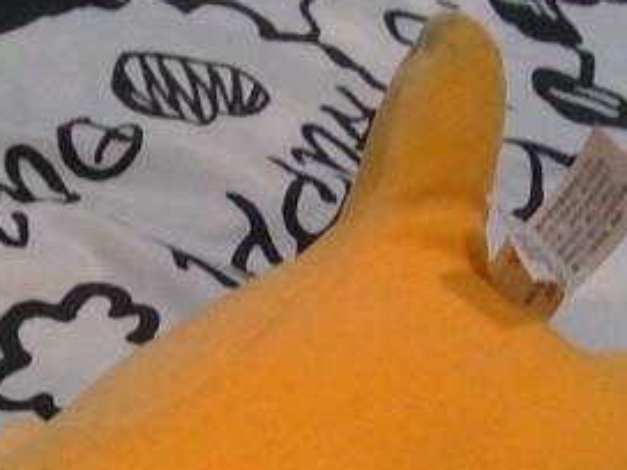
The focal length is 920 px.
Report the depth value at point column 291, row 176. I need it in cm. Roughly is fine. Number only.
43
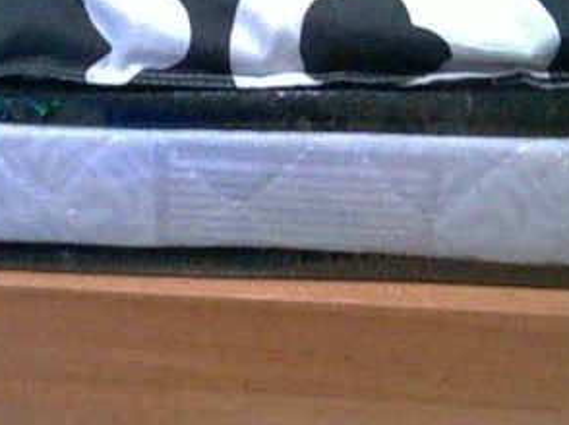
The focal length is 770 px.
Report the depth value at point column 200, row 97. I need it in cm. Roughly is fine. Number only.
28
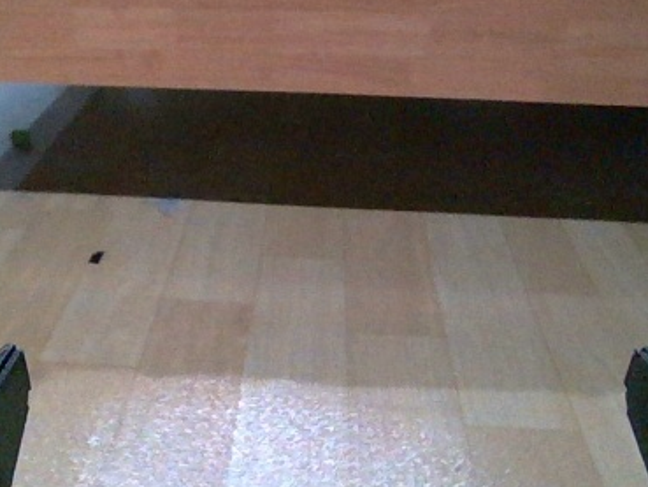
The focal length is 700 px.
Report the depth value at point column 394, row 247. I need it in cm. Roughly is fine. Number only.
110
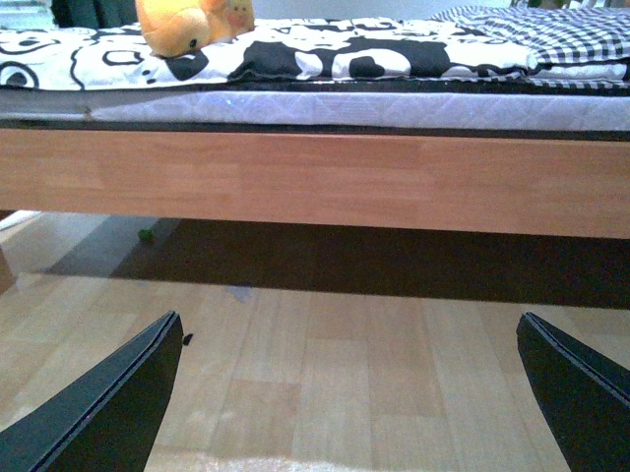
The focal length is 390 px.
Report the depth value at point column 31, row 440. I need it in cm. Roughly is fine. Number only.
6
